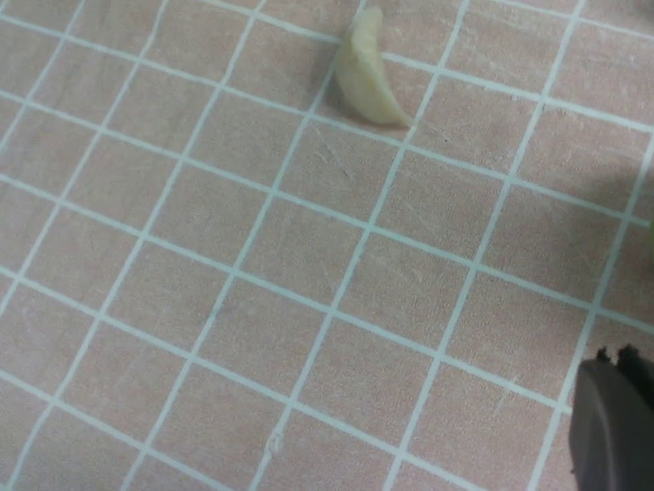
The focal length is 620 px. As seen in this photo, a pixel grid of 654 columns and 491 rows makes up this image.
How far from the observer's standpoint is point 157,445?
0.26 metres

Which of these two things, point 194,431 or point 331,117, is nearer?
point 194,431

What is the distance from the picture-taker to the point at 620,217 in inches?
9.87

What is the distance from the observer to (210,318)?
276mm

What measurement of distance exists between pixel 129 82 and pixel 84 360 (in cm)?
14.3

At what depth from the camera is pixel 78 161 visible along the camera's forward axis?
319mm

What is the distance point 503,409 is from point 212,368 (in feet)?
0.40

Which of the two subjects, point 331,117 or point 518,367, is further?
point 331,117

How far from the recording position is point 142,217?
0.30m

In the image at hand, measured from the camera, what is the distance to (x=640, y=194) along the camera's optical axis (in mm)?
252

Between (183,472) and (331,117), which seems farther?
(331,117)

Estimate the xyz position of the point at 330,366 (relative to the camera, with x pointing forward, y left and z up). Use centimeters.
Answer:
(25.7, -0.2, -5.1)

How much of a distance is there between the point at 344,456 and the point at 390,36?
197 millimetres

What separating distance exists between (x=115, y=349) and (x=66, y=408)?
3.2cm

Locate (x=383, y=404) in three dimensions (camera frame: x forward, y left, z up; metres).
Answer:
(0.247, -0.023, -0.064)

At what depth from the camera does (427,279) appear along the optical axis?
260 millimetres

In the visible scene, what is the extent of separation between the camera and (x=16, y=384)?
0.29 metres

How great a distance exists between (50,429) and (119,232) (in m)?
0.09

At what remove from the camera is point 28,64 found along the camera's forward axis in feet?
1.14

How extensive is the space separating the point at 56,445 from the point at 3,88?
0.20 meters

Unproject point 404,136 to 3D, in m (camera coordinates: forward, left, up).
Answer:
(0.284, -0.036, 0.050)
